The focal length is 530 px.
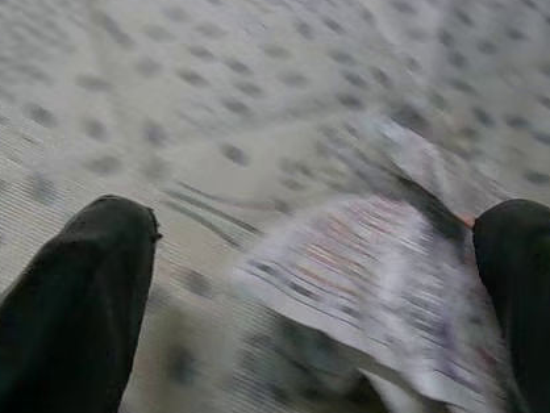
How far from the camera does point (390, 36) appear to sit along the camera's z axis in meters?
0.189

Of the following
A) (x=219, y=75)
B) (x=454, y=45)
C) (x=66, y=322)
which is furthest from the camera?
(x=454, y=45)

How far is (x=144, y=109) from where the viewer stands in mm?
156

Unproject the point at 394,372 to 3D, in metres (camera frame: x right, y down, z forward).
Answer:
(0.021, 0.029, 0.095)

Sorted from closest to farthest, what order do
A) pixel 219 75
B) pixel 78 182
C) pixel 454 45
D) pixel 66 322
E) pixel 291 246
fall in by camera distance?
1. pixel 66 322
2. pixel 291 246
3. pixel 78 182
4. pixel 219 75
5. pixel 454 45

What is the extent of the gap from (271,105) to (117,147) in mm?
48

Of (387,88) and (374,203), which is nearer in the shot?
(374,203)

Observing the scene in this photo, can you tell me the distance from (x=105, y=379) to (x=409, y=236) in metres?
0.067

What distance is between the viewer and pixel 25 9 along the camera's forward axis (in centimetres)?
17.4

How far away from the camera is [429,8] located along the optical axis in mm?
201

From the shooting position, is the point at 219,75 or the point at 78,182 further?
the point at 219,75

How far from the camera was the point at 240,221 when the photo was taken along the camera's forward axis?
13.9cm

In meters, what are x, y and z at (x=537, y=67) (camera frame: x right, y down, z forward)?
(0.095, -0.050, 0.190)

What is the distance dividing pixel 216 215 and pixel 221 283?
0.063 ft

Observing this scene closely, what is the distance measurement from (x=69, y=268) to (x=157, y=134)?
3.45 inches

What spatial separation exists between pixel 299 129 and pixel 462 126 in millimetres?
53

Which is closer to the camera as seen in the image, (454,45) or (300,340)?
(300,340)

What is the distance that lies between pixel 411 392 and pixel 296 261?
3.3 centimetres

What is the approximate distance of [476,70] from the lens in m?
0.185

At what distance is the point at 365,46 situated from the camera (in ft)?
0.603

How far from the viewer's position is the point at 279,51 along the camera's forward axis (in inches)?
6.95

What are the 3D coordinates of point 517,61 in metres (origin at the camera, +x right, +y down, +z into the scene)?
(0.088, -0.053, 0.191)

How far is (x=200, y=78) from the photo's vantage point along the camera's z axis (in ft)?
0.544
